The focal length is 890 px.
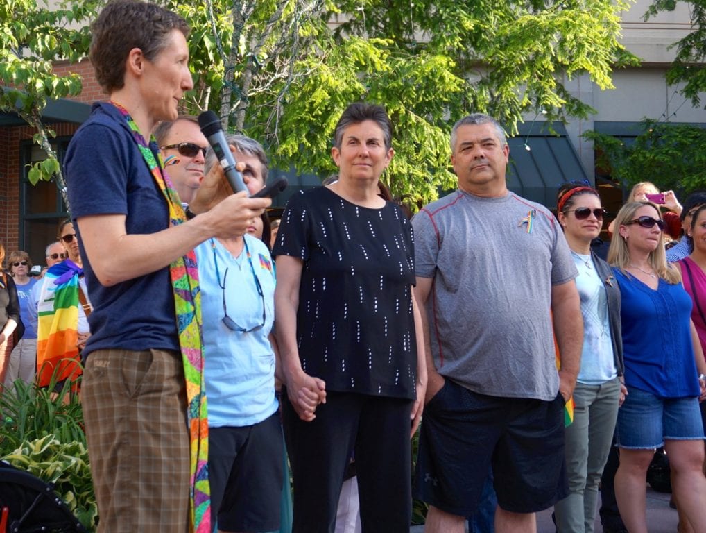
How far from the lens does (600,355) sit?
531 centimetres

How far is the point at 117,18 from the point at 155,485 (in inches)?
52.3

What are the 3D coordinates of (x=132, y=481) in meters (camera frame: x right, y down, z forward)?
(-0.59, 0.58, 2.40)

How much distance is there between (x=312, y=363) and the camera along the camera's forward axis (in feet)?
12.3

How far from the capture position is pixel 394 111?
12.3 m

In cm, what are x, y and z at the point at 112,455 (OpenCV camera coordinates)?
(-66, 52, 243)

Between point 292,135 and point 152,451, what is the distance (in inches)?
371

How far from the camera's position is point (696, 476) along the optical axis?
5.32 m

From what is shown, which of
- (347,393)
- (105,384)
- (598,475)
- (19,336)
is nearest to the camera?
(105,384)

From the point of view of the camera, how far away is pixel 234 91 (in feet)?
24.4

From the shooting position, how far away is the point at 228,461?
304 centimetres

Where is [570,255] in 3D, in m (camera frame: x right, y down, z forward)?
(1.12, -0.06, 4.59)

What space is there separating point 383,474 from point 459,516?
61 cm

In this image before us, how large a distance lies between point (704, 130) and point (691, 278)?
36.9ft

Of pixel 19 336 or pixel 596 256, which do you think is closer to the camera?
pixel 596 256

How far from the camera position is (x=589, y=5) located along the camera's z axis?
517 inches

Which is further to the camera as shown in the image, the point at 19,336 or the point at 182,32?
the point at 19,336

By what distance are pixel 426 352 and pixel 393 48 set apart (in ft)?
32.2

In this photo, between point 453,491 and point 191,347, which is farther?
point 453,491

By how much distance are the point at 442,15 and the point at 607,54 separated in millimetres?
2751

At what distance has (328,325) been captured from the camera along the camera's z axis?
3.77 metres

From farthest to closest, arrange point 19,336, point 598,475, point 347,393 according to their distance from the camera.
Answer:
1. point 19,336
2. point 598,475
3. point 347,393

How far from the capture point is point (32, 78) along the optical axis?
758 centimetres
